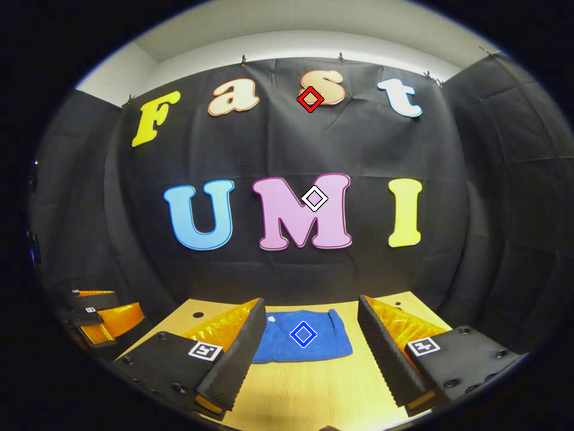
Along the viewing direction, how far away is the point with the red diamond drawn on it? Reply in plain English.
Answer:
The scene depth at the point with the red diamond drawn on it is 65.5cm.
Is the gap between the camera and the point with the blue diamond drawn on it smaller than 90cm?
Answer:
yes
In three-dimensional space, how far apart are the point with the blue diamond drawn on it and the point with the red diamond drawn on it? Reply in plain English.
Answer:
Taking depth into account, the point with the blue diamond drawn on it and the point with the red diamond drawn on it are 102.7cm apart.
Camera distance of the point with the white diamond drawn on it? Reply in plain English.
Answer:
The distance from the camera to the point with the white diamond drawn on it is 70.4cm.
